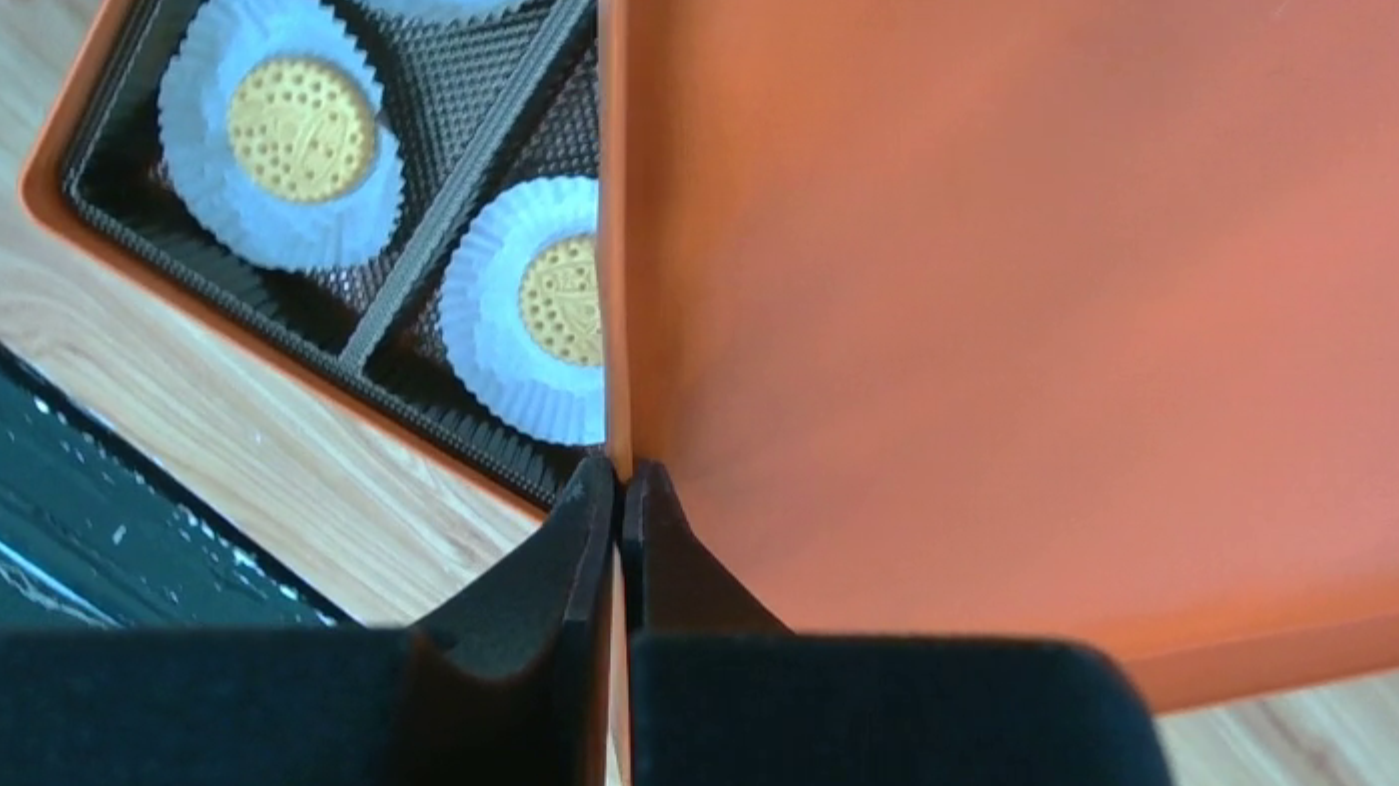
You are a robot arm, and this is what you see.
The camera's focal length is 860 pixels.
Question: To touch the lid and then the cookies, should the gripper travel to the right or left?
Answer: Left

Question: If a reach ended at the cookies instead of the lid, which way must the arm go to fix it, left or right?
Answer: Right

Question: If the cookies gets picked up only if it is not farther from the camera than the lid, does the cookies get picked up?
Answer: No

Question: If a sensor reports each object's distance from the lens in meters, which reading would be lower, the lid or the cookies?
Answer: The lid

